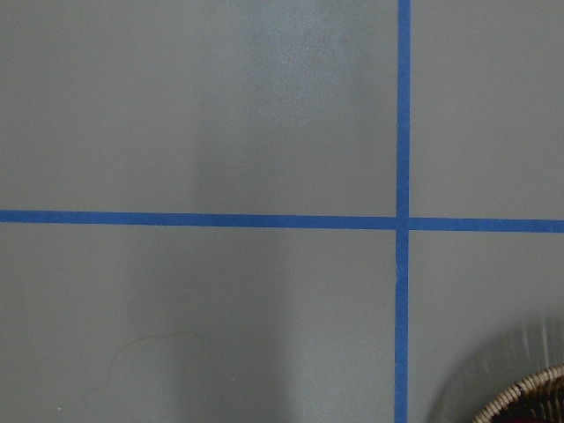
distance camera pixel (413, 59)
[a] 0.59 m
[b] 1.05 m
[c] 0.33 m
c

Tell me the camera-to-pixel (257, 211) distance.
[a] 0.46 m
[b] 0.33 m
b

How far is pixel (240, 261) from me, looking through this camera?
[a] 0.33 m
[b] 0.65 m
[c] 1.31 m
a

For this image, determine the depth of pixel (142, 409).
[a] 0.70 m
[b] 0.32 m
b

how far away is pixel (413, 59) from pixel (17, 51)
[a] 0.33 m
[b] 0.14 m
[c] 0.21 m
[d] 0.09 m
a

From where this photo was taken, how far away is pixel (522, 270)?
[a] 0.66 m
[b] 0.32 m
b

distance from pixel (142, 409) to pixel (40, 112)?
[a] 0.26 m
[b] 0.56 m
a

